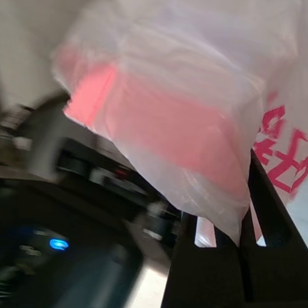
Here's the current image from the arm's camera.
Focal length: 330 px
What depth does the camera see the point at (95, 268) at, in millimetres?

It's roughly 434 mm from the lens.

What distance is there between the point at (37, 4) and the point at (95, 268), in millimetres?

roughly 605 mm

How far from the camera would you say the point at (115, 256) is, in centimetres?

Looks like 45.4 cm.

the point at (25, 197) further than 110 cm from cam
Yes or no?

No.

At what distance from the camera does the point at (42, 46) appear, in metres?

It's about 0.820 m away.

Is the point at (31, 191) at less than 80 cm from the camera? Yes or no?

Yes.

